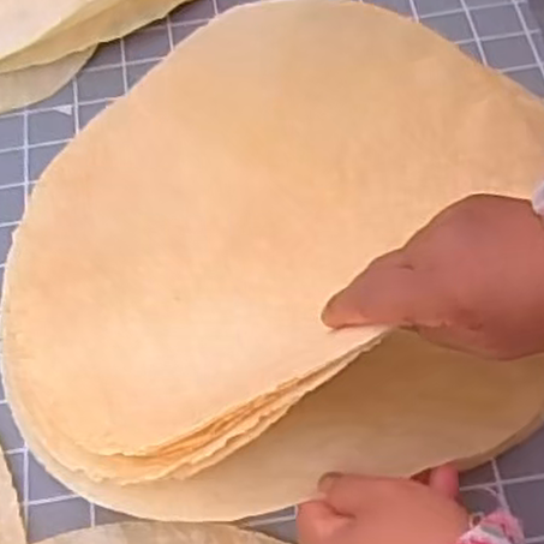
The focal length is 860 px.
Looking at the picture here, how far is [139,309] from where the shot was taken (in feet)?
1.829

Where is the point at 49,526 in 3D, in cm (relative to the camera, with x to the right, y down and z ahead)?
(-13.2, 15.1, 50.3)

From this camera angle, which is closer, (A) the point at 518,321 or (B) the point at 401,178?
(A) the point at 518,321

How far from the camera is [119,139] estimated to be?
61.8cm

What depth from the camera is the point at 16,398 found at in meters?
0.540

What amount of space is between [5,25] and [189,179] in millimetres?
214

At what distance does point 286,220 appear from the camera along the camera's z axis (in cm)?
57.9

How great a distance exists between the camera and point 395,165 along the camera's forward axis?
58.8 centimetres

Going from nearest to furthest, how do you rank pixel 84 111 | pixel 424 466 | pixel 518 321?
pixel 518 321 < pixel 424 466 < pixel 84 111

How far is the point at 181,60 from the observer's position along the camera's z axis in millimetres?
608

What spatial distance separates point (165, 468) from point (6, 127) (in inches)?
13.42

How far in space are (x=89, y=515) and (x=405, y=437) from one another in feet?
0.627

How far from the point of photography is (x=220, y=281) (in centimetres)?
56.7

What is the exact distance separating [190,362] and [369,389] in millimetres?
109

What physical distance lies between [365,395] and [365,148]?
179 millimetres

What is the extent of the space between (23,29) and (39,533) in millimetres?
387

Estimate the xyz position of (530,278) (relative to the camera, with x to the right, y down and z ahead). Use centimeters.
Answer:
(11.3, 0.3, 37.9)

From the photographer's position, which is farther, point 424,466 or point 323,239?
point 323,239

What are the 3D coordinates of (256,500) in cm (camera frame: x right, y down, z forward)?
(-0.8, 11.8, 44.2)

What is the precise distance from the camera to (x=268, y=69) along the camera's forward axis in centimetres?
59.1

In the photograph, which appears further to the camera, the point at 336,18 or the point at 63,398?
the point at 336,18

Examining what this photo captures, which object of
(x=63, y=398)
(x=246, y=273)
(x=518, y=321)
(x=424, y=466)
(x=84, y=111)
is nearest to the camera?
(x=518, y=321)

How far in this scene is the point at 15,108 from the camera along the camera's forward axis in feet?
2.198
